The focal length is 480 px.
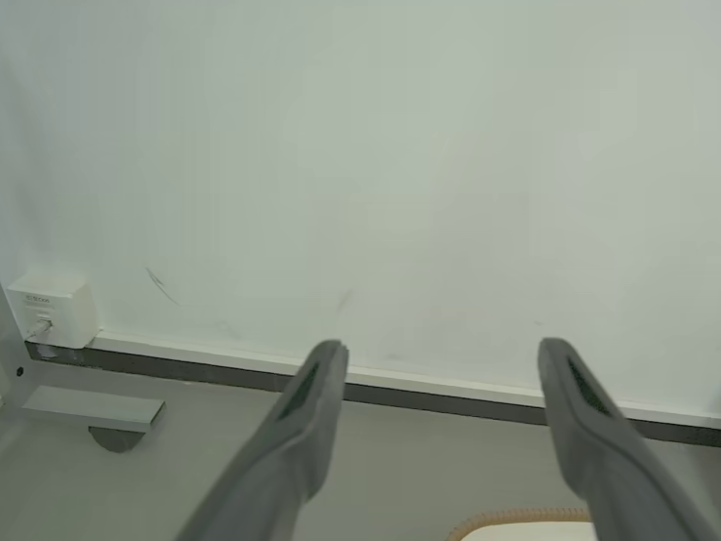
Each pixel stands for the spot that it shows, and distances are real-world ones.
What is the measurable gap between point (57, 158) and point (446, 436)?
650mm

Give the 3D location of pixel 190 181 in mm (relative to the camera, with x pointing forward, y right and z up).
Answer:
(639, -208, 110)

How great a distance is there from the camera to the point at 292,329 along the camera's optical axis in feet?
2.390

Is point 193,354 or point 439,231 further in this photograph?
point 193,354

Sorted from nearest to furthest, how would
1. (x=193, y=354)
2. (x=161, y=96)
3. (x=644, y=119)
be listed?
1. (x=644, y=119)
2. (x=161, y=96)
3. (x=193, y=354)

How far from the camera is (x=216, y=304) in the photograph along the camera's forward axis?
2.382 ft

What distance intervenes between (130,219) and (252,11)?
31.2 cm

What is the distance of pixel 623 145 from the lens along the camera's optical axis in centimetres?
52.9

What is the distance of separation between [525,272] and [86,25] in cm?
58.4

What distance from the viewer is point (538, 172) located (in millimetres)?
560

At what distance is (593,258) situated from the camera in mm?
598

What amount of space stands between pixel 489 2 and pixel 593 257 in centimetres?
32.8

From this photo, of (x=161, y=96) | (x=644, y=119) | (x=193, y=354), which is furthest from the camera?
(x=193, y=354)

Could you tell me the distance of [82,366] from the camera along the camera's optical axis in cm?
79.4

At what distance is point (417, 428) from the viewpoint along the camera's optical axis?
2.404ft

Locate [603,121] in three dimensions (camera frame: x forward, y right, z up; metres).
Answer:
(0.522, 0.276, 0.171)

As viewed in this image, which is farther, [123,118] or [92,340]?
[92,340]

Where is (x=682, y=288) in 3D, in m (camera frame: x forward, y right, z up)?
(0.596, 0.442, -0.022)

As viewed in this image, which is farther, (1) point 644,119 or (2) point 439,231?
(2) point 439,231

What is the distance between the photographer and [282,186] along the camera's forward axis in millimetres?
623

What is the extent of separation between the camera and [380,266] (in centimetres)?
65.5

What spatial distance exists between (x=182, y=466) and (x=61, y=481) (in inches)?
5.65

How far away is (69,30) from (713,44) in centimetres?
69.4
